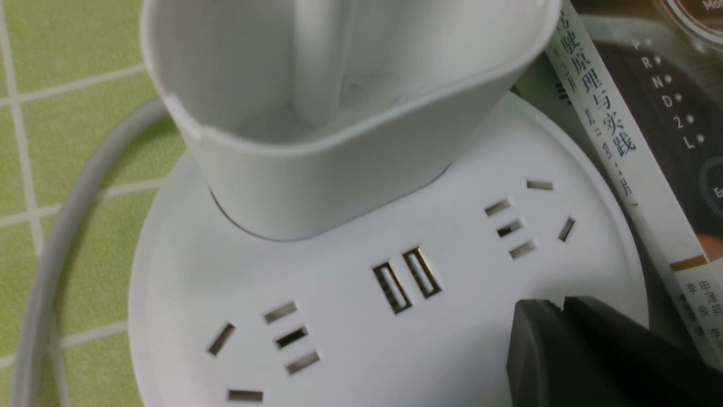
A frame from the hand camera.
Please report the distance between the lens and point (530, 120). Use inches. Roughly 5.9 in.
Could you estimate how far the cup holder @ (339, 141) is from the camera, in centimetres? Its depth is about 7.7 cm.
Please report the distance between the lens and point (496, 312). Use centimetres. Roughly 12.9 cm from the viewpoint.
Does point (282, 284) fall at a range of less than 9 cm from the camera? Nope
